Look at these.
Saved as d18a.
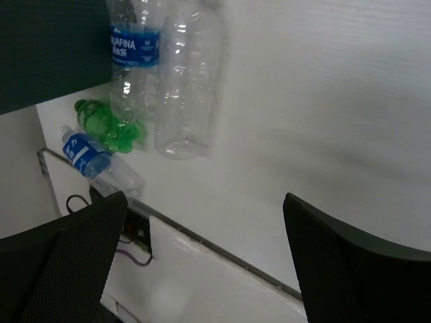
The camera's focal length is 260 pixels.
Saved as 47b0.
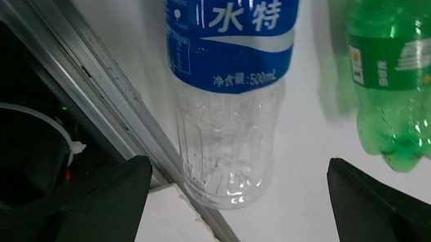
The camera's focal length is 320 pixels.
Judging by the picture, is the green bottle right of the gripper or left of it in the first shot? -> left
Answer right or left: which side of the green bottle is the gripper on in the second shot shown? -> left
